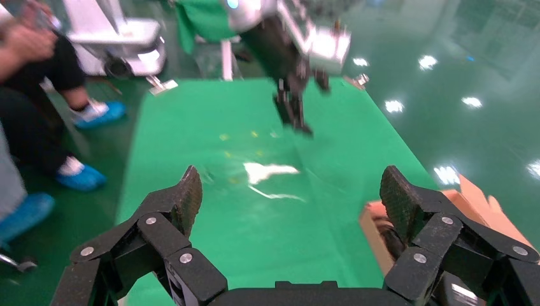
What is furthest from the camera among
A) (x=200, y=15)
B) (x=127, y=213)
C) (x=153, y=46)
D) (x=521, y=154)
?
(x=153, y=46)

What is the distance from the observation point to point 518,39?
2935 millimetres

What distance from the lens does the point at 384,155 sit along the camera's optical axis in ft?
1.939

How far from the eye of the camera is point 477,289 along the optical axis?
95mm

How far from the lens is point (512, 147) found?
1732 mm

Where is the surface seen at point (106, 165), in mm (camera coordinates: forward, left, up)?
(1469, 879, -50)

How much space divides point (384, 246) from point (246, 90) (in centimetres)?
50.6

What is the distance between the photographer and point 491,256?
0.088m

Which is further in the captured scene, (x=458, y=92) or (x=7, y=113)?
(x=458, y=92)

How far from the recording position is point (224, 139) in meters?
0.594

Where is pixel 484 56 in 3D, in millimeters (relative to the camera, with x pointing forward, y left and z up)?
(2636, -2043, 955)

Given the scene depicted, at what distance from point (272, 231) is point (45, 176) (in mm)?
1478

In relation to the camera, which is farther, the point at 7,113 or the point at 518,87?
the point at 518,87

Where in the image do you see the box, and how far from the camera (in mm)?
[374, 233], 422 mm

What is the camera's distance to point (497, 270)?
0.086 m

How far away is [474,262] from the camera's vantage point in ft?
0.303

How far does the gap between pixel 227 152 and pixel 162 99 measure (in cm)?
24.9

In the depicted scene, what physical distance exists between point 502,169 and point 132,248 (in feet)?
6.699
